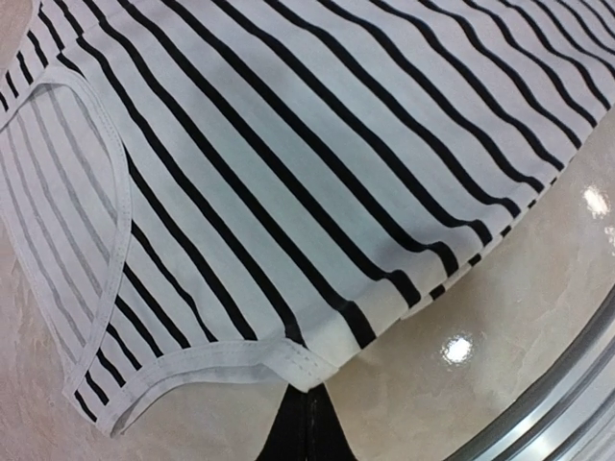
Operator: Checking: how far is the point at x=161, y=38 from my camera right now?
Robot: about 15.0 centimetres
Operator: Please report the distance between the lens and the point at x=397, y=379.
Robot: about 12.9 centimetres
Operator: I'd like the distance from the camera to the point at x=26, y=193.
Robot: about 16.8 centimetres
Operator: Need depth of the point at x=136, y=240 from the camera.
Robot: about 15.0 centimetres
